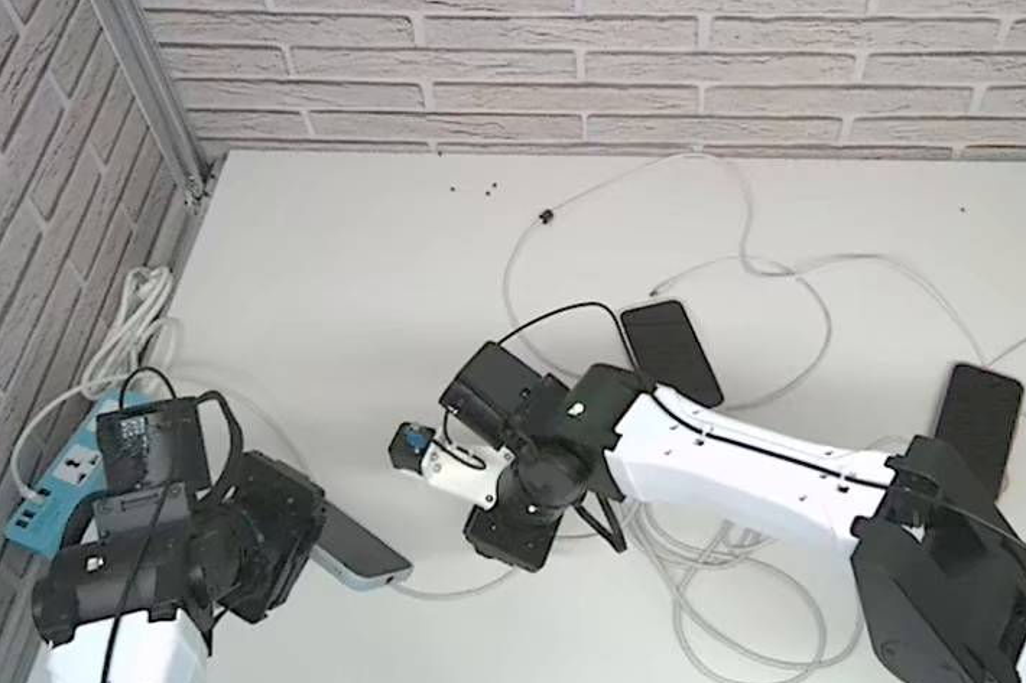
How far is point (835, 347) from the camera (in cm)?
107.8
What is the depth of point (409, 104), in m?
1.193
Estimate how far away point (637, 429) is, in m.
0.664
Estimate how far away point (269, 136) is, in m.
1.233
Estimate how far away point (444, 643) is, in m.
0.902
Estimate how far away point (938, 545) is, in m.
0.612
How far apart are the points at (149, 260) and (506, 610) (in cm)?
60.3
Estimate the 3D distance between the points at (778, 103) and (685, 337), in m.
0.308
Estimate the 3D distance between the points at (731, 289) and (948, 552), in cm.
54.0
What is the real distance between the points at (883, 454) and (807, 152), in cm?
69.5
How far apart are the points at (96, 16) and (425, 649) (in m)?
0.704
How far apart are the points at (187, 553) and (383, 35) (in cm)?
69.2
